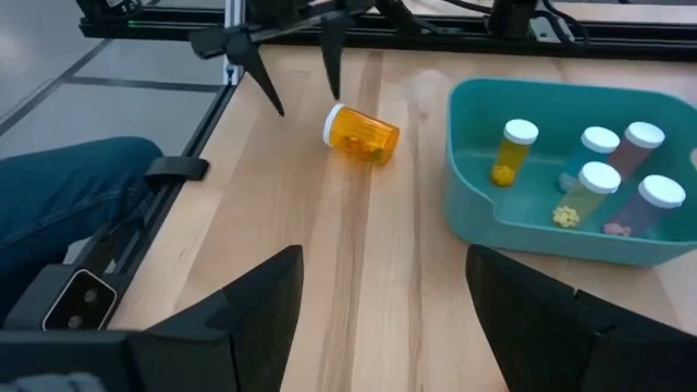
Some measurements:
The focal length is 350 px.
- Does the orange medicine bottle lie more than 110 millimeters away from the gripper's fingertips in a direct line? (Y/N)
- Y
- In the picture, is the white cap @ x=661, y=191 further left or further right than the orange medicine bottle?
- right
